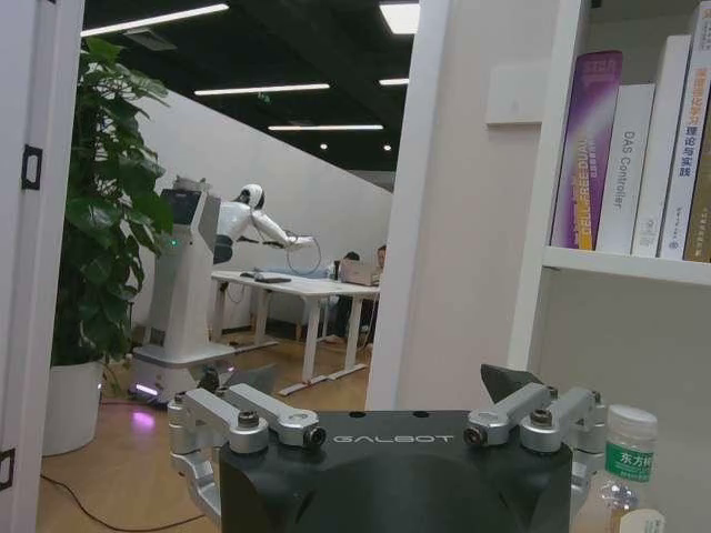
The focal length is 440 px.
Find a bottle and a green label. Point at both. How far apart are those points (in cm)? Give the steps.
Bottle: at (620, 505), depth ~ 38.4 cm
Green label: at (628, 463), depth ~ 38.9 cm
Difference in the image plane ~ 3.6 cm
Depth difference = 38.9 - 38.4 = 0.5 cm
Total distance = sqrt(difference in the image plane**2 + depth difference**2) = sqrt(3.6**2 + 0.5**2) = 3.6 cm
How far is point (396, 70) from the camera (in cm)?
562.1
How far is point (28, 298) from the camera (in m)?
1.270
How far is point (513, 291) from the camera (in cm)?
65.0
